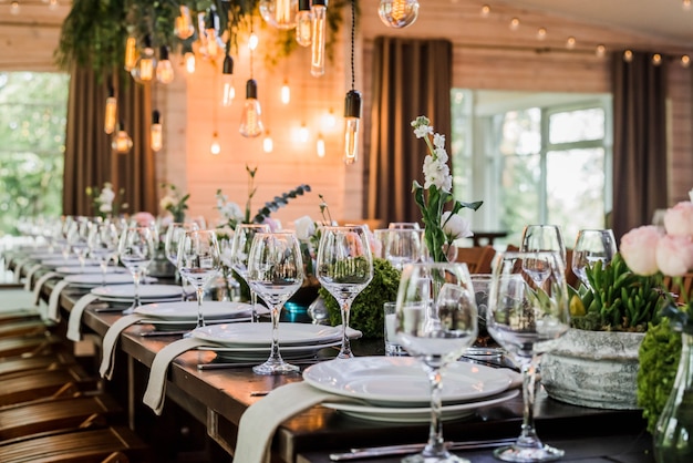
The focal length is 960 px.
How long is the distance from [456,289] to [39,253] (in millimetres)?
4980

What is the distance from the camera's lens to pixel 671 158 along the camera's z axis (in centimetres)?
1006

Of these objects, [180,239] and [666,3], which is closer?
[180,239]

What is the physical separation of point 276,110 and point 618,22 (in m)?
3.56

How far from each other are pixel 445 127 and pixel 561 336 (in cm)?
826

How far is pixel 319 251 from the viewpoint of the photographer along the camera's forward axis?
172 centimetres

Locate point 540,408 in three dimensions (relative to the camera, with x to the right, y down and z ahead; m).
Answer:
(0.29, 0.26, 1.43)

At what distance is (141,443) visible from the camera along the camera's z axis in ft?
8.27

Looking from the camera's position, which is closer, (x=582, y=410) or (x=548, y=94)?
(x=582, y=410)

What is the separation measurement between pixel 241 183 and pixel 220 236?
6.02 metres

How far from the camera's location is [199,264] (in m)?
2.15

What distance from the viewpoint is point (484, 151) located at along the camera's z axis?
1127 centimetres

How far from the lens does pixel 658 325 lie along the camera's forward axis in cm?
135

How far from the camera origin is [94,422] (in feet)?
9.25

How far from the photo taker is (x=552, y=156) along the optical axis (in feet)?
35.3

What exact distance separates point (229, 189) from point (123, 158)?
3.41ft

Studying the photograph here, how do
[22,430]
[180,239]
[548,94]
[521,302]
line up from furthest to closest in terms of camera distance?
[548,94] > [22,430] > [180,239] > [521,302]

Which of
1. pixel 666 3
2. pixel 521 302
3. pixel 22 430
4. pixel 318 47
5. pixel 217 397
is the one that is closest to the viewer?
pixel 521 302

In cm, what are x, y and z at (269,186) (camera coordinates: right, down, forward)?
(-73, -42, 907)

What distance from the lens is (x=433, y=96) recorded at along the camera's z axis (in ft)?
30.6

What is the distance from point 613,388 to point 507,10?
8608mm

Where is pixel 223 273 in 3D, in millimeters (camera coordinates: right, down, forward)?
(-374, 126, 2906)

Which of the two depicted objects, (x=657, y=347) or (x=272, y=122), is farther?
(x=272, y=122)
